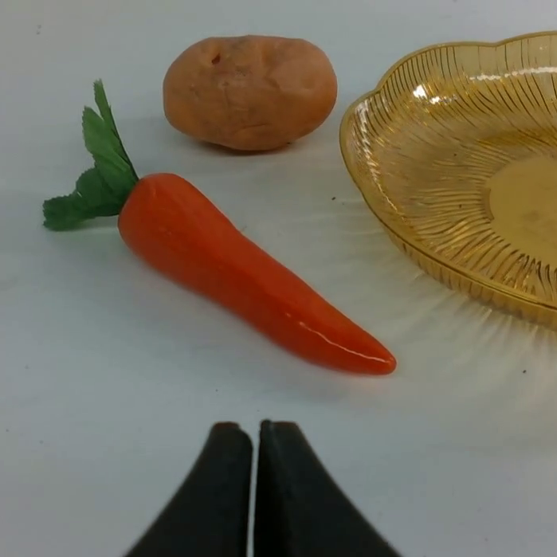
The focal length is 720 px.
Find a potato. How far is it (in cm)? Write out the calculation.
Position in the image: (251, 84)
Opposite edges: (162, 93), (336, 93)
Apparent size = 336 - 162 = 174 px
True size: about 9.2 cm
Depth = focal length * true size / apparent size = 720 * 9.2 / 174 = 38.1 cm
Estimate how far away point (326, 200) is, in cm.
37.3
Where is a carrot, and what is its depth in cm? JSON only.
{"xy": [180, 233], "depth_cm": 30.0}
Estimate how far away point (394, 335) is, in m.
0.301
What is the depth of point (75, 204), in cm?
34.3
